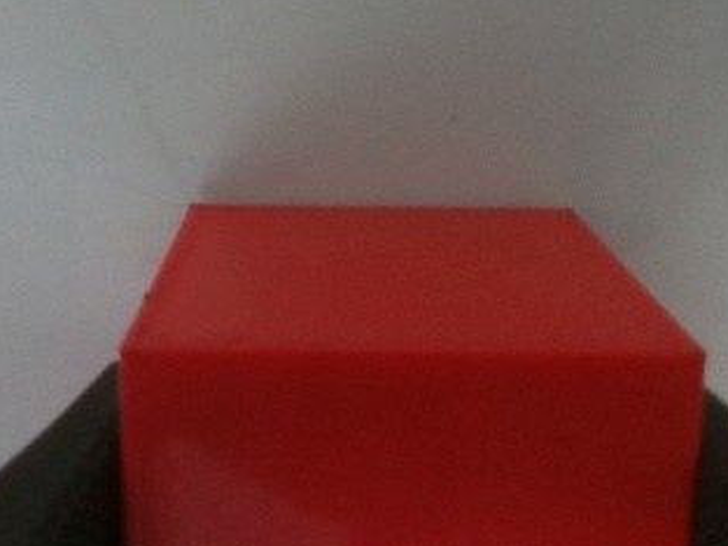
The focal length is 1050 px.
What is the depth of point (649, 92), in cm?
13.6
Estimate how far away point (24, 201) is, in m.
0.132
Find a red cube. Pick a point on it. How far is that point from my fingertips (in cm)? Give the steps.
Where the fingertips would meet: pixel (378, 467), depth ≈ 11.9 cm
Red cube: pixel (414, 374), depth ≈ 8.6 cm
Forward = object depth − fingertip depth = 8.6 − 11.9 = -3.3 cm
Right of the fingertips ≈ 0.1 cm
Down from the fingertips ≈ -1.6 cm
Distance = √(forward² + right² + down²) = √((-3.3)² + 0.1² + (-1.6)²) = 3.7 cm
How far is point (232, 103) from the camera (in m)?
0.132
